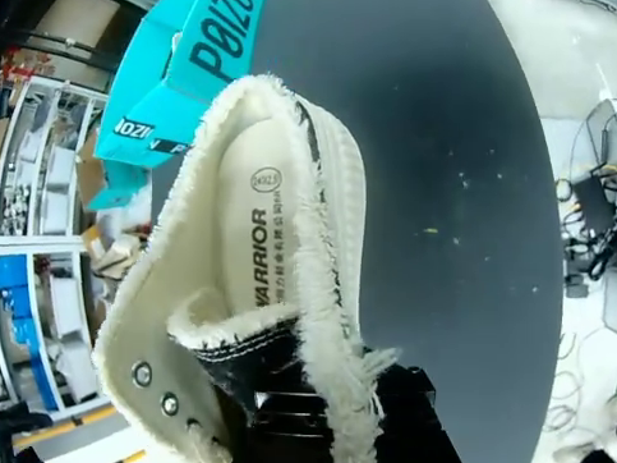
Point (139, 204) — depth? 148.9 centimetres
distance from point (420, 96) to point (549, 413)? 132.8 centimetres
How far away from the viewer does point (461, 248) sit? 24.1 centimetres
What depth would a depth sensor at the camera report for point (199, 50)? 29.9 centimetres
